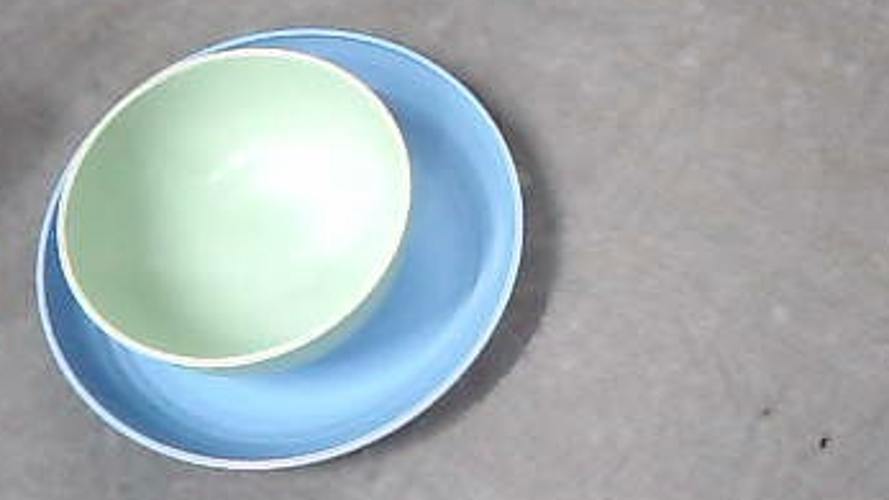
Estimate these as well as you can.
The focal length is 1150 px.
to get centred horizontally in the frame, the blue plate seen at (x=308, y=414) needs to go right.
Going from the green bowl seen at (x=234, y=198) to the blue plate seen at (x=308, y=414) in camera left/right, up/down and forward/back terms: 1.5 inches right, 3.6 inches down and 1.2 inches back.
